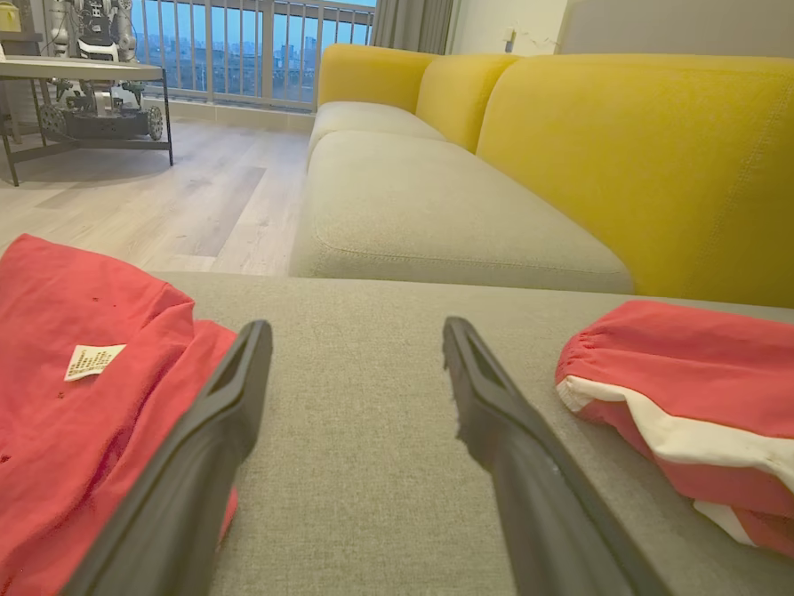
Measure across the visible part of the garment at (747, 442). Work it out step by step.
Physical size ≈ 12.6 cm
Opposite edges: (729, 532), (772, 322)
Size in pixels = √((772 - 729)² + (532 - 322)²) = 214 px
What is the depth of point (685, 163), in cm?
68.0
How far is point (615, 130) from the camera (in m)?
0.858
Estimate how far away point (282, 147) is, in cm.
298.1
